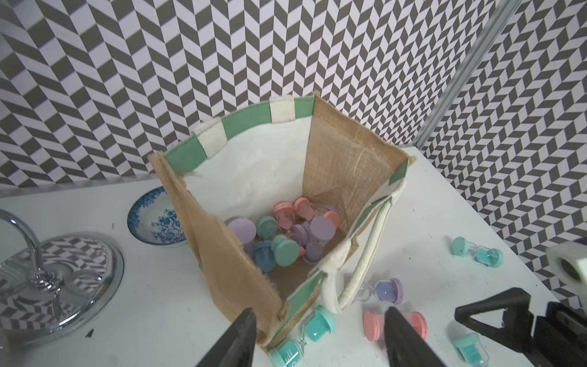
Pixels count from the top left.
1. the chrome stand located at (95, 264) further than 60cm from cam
No
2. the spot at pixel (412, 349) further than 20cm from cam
No
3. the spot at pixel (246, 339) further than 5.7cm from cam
Yes
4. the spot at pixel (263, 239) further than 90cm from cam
No
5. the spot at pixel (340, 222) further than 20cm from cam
Yes
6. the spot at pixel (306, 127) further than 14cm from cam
Yes
